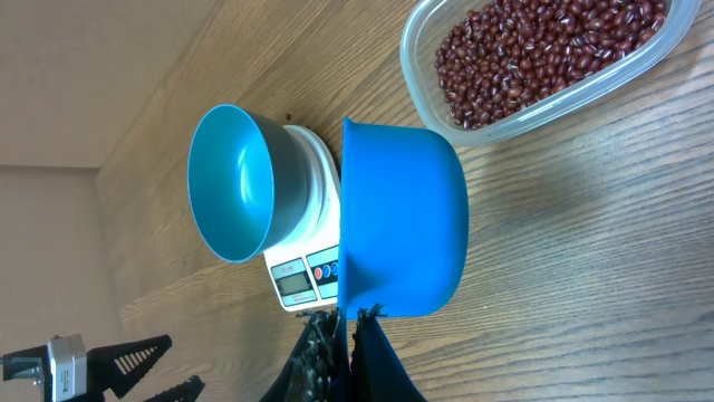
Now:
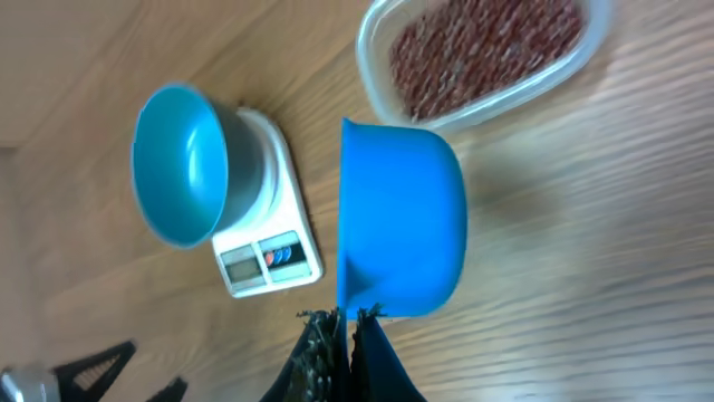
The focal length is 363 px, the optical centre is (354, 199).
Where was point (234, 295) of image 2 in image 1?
[287, 308]
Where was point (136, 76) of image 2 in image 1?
[194, 97]
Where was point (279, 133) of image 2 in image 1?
[324, 147]
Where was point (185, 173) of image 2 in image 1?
[237, 190]
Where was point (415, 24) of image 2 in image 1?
[464, 21]
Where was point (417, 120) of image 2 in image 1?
[470, 125]
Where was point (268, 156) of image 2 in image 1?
[314, 171]
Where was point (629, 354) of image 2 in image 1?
out of view
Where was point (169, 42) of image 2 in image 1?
[221, 64]
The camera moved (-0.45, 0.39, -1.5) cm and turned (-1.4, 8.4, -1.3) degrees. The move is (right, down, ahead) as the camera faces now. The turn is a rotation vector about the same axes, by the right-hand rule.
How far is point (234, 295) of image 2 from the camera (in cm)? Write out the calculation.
Match in image 1: (287, 308)
Lens distortion: small
Without the rotation = (287, 308) rotated by (1.4, -8.4, 1.3) degrees = (228, 300)
Disparity in x = 228 − 234 = -6 px, too small to triangulate
Depth by eye ≈ 47.2 cm
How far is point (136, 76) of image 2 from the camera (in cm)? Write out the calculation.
Match in image 1: (194, 97)
Lens distortion: small
Without the rotation = (194, 97) rotated by (1.4, -8.4, 1.3) degrees = (127, 74)
Disparity in x = 127 − 136 = -9 px, too small to triangulate
Depth by eye ≈ 58.2 cm
